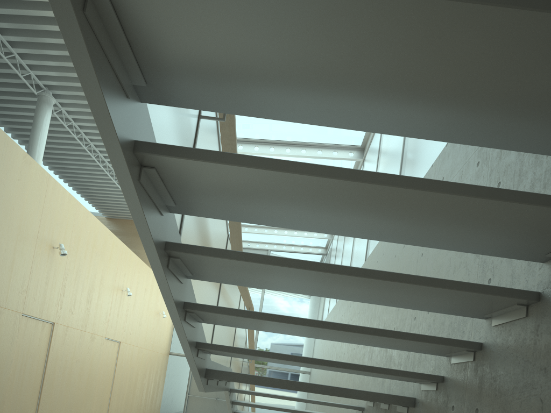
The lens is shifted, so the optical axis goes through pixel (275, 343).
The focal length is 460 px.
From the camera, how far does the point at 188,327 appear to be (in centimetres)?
251

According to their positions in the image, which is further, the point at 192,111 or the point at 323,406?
the point at 323,406

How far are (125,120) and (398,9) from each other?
77 centimetres

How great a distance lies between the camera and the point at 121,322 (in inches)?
409

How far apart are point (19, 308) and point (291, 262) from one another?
229 inches

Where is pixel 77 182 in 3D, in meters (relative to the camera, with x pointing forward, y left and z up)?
(10.08, 4.36, 3.56)

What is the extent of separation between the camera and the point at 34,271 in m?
6.59

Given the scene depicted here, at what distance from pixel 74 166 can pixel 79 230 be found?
7.65 feet

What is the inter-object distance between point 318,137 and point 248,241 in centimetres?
730

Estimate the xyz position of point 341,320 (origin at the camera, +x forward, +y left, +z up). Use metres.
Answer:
(8.40, -1.21, 0.42)

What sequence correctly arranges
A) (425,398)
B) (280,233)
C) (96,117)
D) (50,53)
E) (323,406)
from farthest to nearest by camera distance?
(280,233), (323,406), (50,53), (425,398), (96,117)

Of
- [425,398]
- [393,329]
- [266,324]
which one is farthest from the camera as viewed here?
[393,329]

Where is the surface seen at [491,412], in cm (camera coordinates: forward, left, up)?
(209, -99, -32)

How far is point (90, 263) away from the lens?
8.36 meters

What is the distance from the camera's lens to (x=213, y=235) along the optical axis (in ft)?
9.74

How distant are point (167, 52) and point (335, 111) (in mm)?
471

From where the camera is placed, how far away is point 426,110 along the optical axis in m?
1.24

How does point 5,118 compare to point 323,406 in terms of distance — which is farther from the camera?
point 323,406

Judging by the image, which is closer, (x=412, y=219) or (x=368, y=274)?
(x=412, y=219)

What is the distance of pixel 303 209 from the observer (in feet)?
5.35

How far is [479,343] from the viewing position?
2286 millimetres

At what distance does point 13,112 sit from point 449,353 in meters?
7.93

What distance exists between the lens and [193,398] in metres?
15.1
